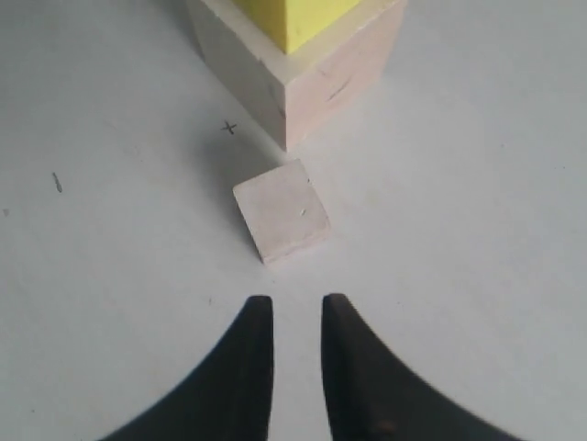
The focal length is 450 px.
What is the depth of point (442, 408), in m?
0.068
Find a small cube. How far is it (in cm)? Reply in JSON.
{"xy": [280, 206], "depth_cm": 22.5}
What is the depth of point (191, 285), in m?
0.254
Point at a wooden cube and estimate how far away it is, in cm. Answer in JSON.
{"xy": [290, 92], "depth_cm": 20.8}
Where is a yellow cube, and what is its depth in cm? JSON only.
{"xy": [290, 22], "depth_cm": 18.3}
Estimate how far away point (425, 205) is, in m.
0.265
